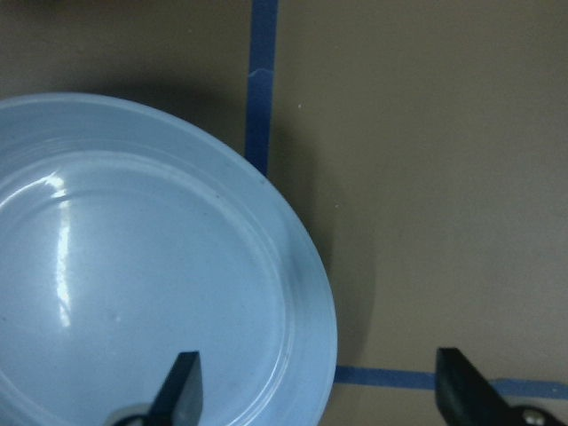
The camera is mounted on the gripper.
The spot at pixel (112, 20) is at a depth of 6 inches.
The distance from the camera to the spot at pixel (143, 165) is 6 inches.
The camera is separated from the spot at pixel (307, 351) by 7 inches.
